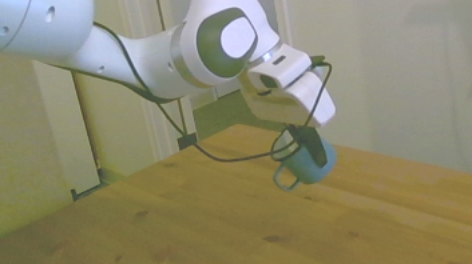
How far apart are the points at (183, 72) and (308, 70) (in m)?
0.177
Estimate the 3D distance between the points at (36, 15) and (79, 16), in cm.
4.2
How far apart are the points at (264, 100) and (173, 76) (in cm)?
19.0
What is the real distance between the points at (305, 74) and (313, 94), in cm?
3.2
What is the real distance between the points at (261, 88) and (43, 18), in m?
0.339
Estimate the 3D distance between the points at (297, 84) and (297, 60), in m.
0.035
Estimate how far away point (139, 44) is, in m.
0.725
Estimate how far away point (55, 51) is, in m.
0.531
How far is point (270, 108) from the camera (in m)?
0.848
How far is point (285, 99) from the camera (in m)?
0.792
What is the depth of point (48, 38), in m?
0.507
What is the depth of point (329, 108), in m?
0.753
